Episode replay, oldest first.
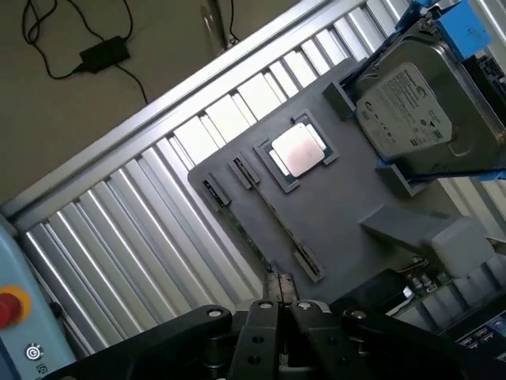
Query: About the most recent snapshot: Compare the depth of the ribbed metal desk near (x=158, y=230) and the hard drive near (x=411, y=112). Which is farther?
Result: The ribbed metal desk.
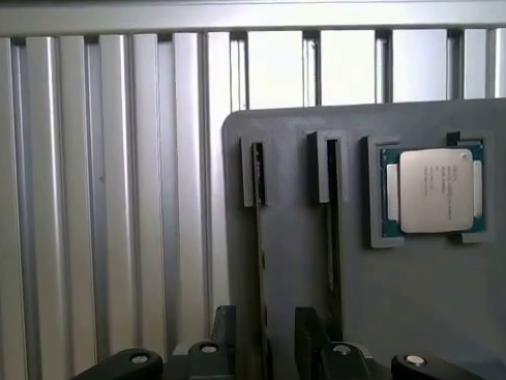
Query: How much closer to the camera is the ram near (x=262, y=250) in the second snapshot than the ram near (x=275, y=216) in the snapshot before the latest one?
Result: 0.102 m.
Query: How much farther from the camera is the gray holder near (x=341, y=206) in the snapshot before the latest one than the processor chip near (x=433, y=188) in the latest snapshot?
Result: 0.111 m.
